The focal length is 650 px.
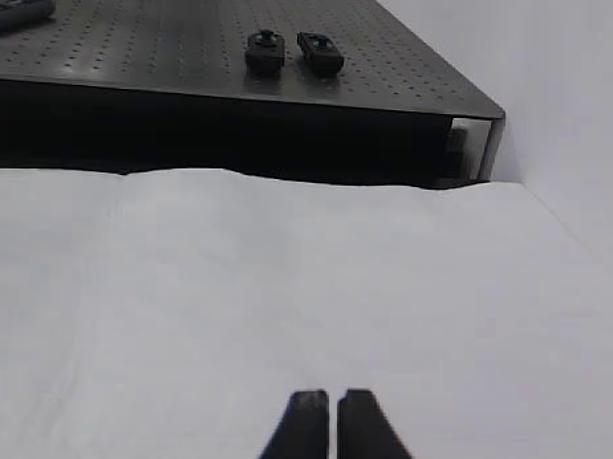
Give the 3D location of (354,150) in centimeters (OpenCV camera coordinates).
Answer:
(4.8, -7.8, 64.0)

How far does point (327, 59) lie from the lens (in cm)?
66.6

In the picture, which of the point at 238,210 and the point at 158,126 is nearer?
the point at 238,210

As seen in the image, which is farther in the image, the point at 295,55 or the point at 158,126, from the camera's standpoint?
the point at 295,55

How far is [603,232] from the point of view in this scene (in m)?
0.526

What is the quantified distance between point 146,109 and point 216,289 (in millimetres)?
254

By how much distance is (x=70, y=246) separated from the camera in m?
0.438

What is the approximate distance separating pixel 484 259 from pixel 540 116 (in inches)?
8.89

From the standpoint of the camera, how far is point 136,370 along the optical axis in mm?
346

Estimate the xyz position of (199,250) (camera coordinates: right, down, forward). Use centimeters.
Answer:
(-7.3, 1.4, 44.5)

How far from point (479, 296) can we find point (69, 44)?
478 millimetres

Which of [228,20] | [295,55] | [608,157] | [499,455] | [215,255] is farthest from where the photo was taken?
[228,20]

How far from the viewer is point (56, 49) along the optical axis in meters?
0.639

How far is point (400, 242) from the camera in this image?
477 millimetres

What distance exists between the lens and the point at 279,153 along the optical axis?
2.070 feet

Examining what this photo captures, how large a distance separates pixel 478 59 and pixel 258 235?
42.7cm

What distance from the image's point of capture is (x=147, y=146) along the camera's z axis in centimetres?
61.1

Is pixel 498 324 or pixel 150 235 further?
pixel 150 235

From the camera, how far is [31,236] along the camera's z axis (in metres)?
0.443

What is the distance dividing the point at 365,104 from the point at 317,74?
0.272 ft

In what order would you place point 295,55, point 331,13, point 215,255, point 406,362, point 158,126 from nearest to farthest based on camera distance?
point 406,362 < point 215,255 < point 158,126 < point 295,55 < point 331,13

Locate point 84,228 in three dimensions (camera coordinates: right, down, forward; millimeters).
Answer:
(-154, 0, 456)

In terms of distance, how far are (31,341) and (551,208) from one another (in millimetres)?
437
